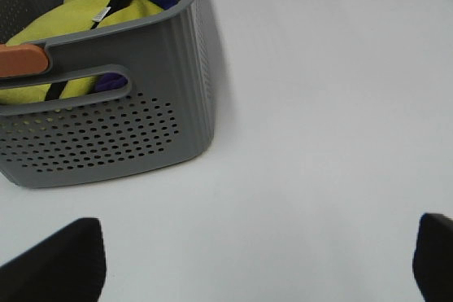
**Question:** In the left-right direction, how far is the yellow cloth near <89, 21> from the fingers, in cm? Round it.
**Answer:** left: 19

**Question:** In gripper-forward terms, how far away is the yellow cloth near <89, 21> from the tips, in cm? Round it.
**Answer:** 37

